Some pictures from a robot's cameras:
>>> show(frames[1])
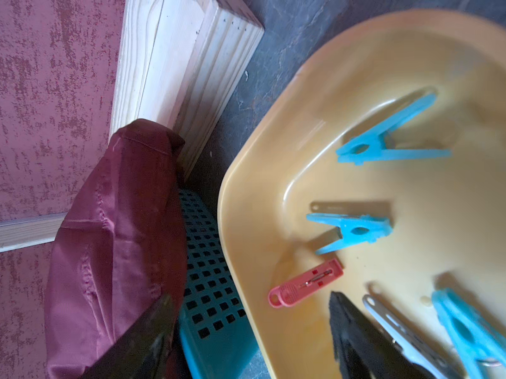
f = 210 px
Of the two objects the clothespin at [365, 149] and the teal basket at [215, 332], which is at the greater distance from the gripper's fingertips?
The clothespin

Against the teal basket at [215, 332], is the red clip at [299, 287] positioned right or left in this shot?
Right

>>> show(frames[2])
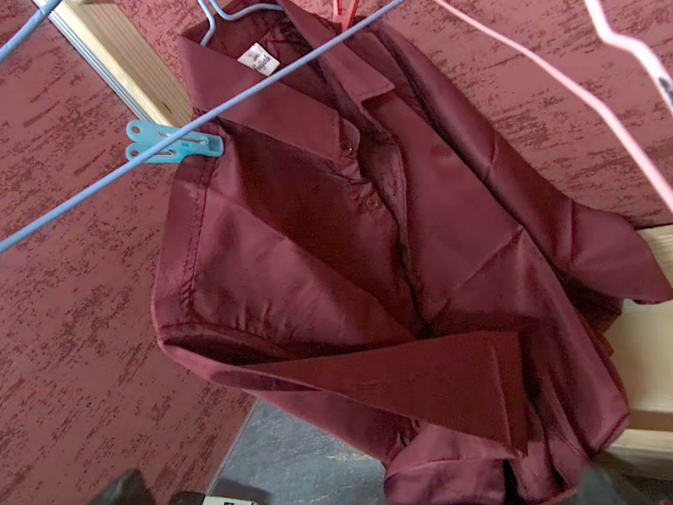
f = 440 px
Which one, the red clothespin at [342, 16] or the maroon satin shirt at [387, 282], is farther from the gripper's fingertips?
The red clothespin

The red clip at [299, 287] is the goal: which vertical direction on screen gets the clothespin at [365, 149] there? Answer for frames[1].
Down

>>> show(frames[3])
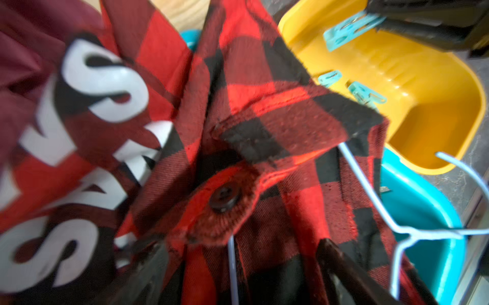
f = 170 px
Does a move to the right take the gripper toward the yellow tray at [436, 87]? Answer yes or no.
Yes

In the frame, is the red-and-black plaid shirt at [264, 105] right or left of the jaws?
Right

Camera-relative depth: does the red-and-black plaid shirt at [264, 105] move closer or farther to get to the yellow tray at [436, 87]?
Farther

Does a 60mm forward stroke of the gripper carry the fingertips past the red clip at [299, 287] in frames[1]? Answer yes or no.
Yes

